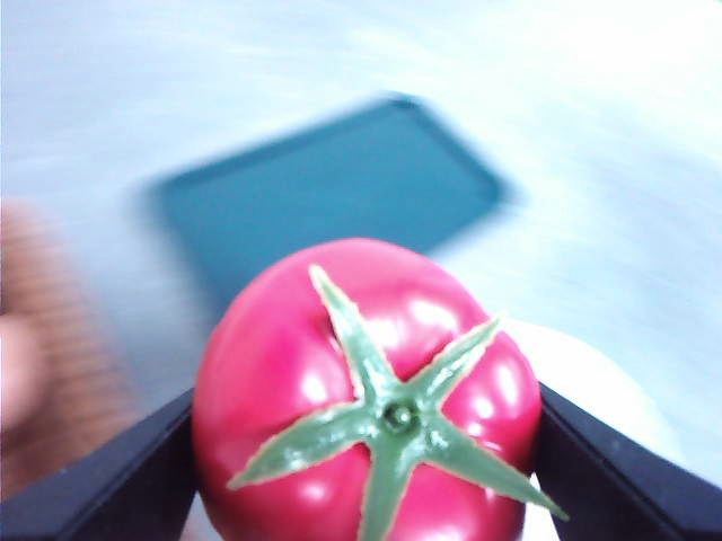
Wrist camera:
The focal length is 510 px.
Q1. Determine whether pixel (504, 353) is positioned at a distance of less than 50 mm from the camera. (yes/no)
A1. no

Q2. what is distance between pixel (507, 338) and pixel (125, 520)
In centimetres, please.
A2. 8.4 cm

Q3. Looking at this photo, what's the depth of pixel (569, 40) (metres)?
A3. 0.627 m

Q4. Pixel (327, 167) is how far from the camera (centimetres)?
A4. 42.7 cm

